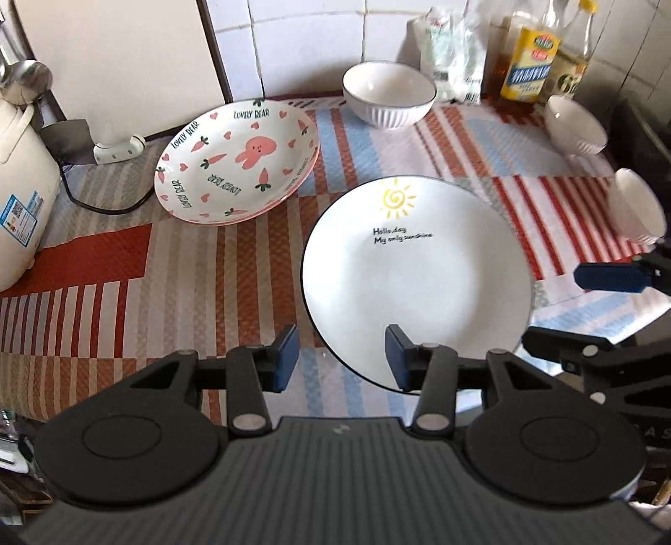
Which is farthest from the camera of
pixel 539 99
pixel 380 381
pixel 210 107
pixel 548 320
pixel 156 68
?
pixel 539 99

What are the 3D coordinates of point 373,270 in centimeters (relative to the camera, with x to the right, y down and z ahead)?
(3.2, 1.0, 28.4)

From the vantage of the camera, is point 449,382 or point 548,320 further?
point 548,320

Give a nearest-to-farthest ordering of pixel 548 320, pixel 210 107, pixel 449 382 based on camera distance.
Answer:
pixel 449 382
pixel 548 320
pixel 210 107

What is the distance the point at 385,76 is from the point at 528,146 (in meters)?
0.234

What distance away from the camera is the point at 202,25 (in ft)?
0.885

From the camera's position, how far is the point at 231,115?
0.372m

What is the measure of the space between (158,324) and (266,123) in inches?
10.88

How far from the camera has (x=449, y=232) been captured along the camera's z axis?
0.288 m

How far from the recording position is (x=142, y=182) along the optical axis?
353 mm

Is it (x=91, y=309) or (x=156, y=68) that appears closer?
(x=91, y=309)

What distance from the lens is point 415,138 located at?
0.378 m

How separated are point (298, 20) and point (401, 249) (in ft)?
1.076

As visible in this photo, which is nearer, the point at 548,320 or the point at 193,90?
the point at 548,320

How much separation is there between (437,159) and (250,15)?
1.021ft

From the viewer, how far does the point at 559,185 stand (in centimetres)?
35.1

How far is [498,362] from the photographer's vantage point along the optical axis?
3.34 inches

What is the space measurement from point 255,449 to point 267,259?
0.844ft

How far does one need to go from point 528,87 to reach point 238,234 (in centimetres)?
46.9

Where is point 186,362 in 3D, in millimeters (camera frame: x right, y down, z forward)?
(-47, 32, 85)

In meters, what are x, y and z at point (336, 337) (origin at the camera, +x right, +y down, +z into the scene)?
(-0.001, 0.058, 0.226)

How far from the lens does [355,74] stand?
36.2 cm

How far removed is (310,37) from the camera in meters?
0.349
